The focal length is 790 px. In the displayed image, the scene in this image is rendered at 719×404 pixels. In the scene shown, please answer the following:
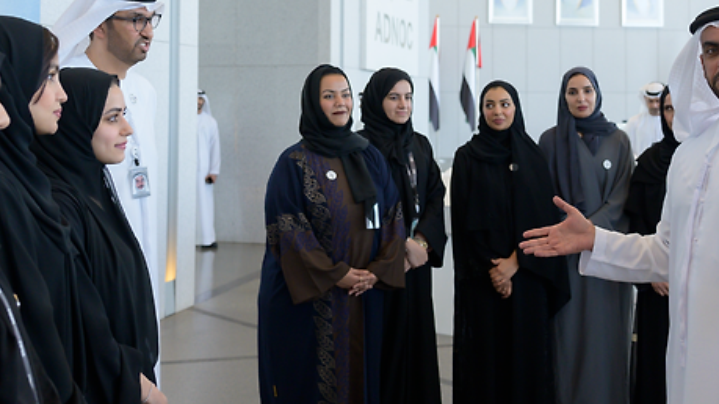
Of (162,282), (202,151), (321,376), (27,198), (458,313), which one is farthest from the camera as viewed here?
(202,151)

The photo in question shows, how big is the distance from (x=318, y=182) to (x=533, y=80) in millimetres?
11033

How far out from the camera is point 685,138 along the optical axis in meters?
2.45

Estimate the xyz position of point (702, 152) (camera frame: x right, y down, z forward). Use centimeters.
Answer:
(97, -14, 223)

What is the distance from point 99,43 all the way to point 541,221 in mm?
1919

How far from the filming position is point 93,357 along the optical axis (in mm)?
1712

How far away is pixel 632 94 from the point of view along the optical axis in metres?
13.4

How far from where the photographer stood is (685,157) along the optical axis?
231cm

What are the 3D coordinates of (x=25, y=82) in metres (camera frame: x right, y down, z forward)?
(-0.65, -0.23, 1.53)

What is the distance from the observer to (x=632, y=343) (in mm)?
3733

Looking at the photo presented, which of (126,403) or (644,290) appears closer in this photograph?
(126,403)

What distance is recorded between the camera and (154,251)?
115 inches

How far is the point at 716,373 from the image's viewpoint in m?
2.02

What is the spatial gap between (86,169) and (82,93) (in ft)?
0.62

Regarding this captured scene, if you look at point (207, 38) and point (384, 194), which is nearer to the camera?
point (384, 194)

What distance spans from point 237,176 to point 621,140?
576cm

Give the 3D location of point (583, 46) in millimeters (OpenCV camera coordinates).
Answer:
(3825, -2663, 13380)

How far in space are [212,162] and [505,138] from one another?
18.0ft

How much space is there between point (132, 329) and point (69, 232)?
13.5 inches

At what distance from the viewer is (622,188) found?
3.52 m

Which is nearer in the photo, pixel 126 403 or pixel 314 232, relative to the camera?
pixel 126 403

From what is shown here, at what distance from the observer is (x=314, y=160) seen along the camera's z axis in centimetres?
299

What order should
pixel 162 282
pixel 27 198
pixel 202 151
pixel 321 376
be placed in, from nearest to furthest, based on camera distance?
pixel 27 198 < pixel 321 376 < pixel 162 282 < pixel 202 151
